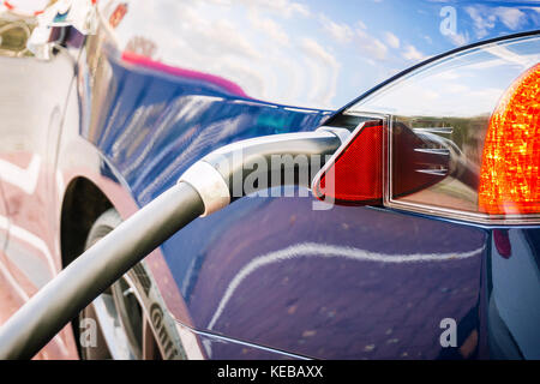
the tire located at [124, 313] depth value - 2351mm
